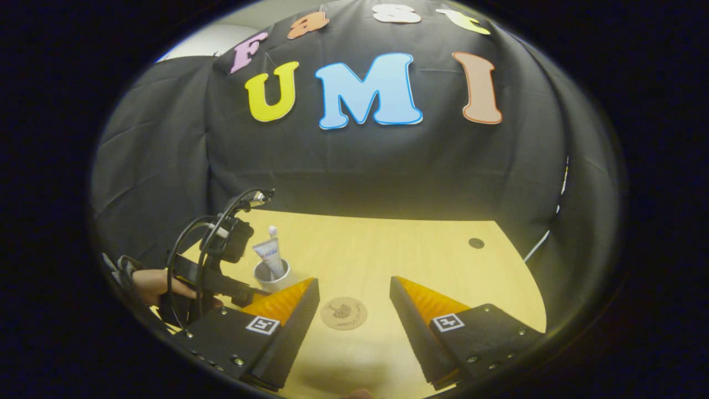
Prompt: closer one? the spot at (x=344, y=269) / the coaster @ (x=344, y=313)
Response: Going with the coaster @ (x=344, y=313).

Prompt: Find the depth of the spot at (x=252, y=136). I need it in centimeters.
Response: 68.7 centimeters, roughly.

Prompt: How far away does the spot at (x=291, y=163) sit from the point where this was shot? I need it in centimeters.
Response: The depth is 69.2 centimeters.

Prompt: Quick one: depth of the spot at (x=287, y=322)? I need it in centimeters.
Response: 7.6 centimeters, roughly.

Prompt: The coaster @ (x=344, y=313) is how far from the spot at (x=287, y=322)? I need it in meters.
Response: About 0.282 meters, straight-line.

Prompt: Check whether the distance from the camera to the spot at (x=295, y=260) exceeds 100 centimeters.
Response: No

